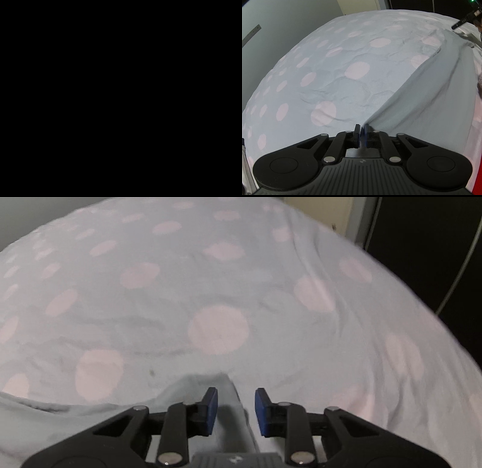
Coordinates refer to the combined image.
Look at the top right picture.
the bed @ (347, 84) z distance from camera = 27.6 cm.
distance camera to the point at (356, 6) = 155.4 cm.
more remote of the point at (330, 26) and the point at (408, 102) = The point at (330, 26).
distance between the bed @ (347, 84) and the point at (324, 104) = 7.5 cm.
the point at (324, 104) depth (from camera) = 26.0 cm.
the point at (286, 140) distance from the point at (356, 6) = 226.6 cm.
